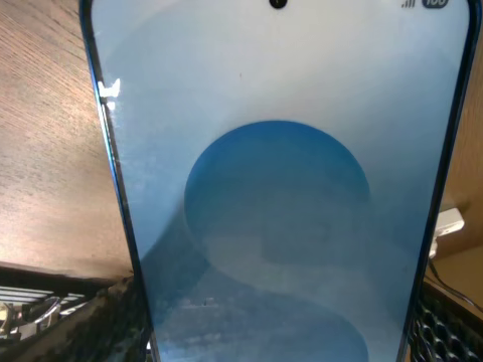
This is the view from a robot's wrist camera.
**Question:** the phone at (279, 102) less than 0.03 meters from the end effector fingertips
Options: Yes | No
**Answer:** No

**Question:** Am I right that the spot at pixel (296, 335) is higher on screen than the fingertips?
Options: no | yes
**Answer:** no

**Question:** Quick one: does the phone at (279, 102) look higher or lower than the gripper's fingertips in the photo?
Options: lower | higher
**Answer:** higher

